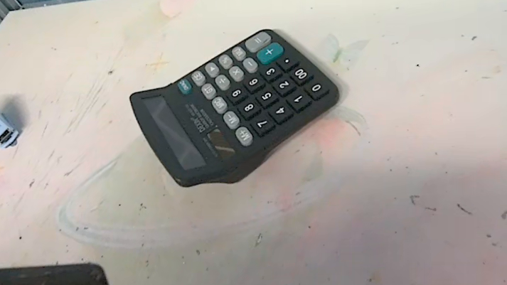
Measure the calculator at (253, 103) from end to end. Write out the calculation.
Physical size ≈ 14.5 cm
Edge pixels: (154, 152), (321, 70)
Apparent size = √((321 - 154)² + (152 - 70)²) = 186 px
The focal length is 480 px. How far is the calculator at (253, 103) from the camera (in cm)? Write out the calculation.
Distance = focal length × physical size / apparent size = 480 × 14.5 / 186 = 37.4 cm
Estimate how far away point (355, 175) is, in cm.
33.9
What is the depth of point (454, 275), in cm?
27.7
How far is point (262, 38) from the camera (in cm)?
43.4
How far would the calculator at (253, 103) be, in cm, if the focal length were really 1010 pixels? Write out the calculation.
Distance = focal length × physical size / apparent size = 1010 × 14.5 / 186 = 78.7 cm
